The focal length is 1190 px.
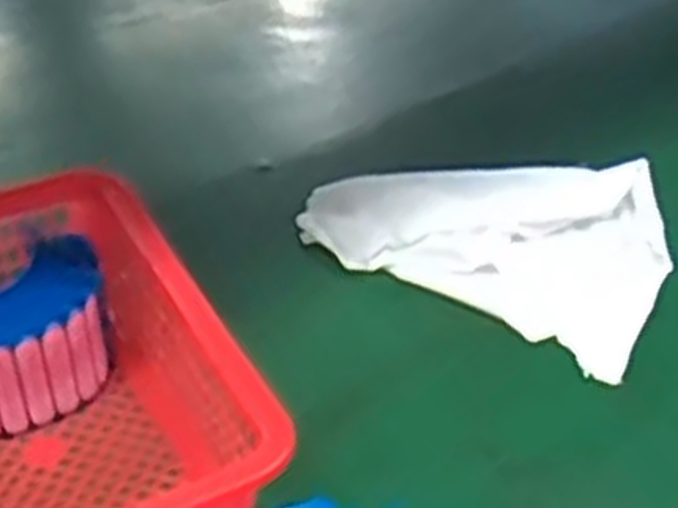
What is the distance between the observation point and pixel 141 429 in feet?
1.76

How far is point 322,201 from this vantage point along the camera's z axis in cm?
67.5

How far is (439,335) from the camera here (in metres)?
0.59

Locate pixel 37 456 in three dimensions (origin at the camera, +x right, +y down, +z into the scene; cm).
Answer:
(-13.2, 8.9, 53.0)

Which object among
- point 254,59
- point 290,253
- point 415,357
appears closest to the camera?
point 415,357

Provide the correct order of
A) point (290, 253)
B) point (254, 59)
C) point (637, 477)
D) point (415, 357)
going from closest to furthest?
point (637, 477) < point (415, 357) < point (290, 253) < point (254, 59)

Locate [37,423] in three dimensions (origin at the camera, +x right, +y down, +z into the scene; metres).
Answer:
(-0.134, 0.076, 0.539)

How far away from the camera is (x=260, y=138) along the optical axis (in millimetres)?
984

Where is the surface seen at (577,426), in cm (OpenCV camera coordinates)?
(11.0, 7.9, 53.6)

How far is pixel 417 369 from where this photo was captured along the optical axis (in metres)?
0.57

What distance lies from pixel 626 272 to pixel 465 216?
0.10m

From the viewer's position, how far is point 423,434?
1.788 ft

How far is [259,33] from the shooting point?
952 mm

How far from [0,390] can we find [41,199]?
0.10 metres

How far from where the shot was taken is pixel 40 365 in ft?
1.72

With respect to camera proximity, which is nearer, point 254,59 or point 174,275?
point 174,275

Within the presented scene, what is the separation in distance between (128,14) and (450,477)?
52.8 cm

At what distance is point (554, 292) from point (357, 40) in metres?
0.41

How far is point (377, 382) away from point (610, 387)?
0.11m

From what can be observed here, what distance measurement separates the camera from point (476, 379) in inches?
22.22

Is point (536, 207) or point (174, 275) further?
point (536, 207)

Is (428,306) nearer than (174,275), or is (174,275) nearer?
(174,275)

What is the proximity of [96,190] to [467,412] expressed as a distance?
0.20 metres
